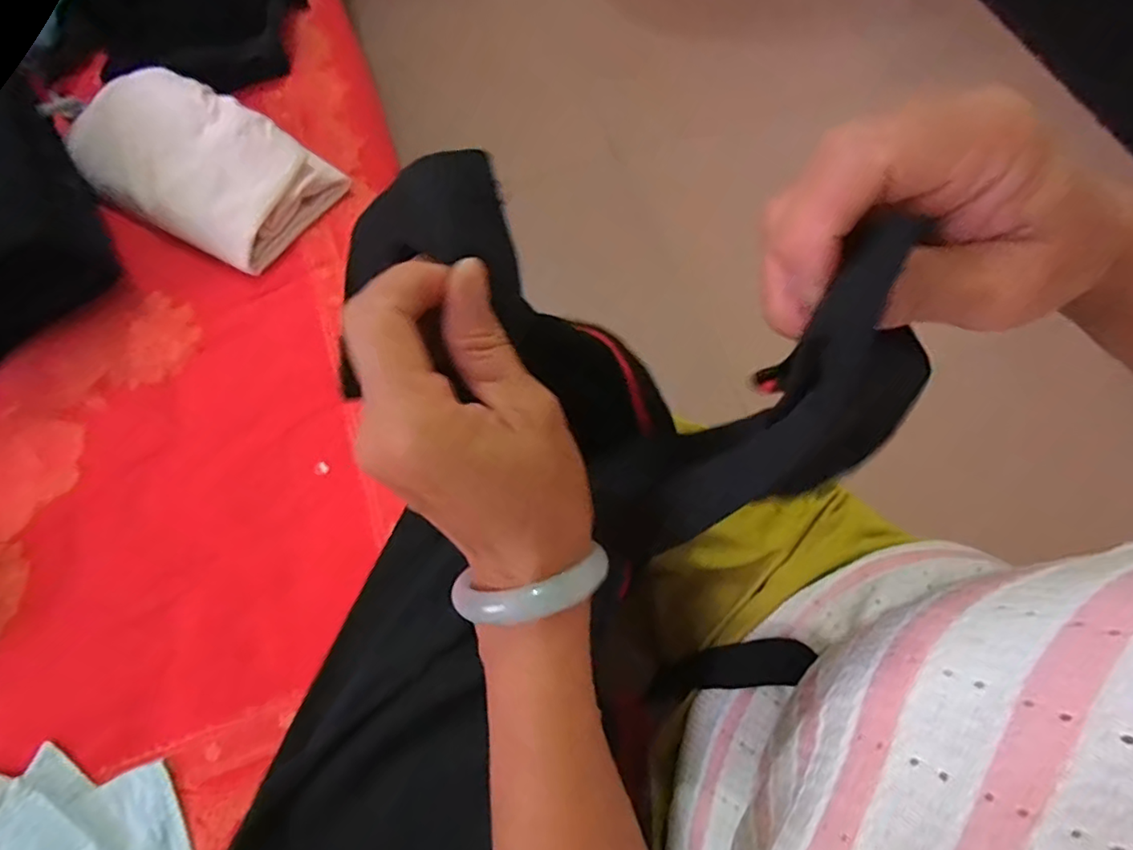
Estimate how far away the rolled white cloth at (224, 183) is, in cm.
54.4
